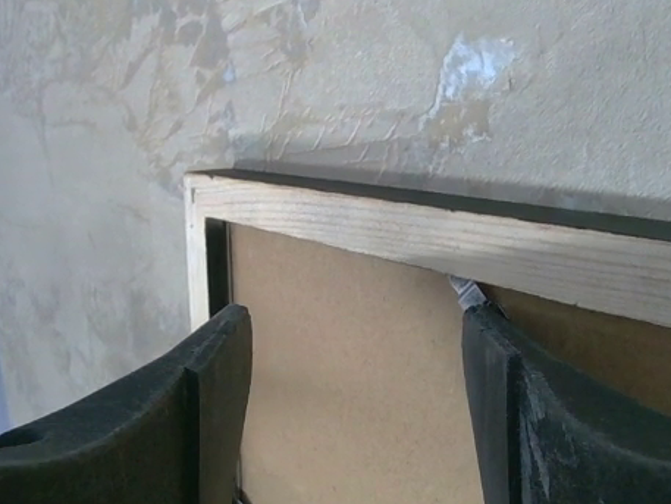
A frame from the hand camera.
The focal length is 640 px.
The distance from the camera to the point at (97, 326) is 38 centimeters.
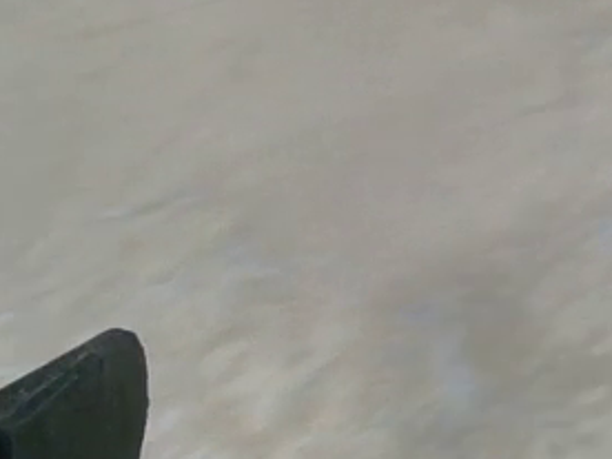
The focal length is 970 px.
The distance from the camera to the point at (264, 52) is 26 centimeters.
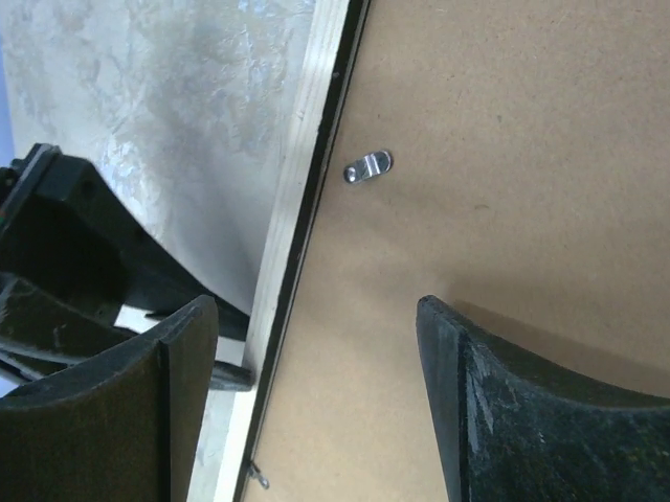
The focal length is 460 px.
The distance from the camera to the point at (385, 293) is 18 centimeters.
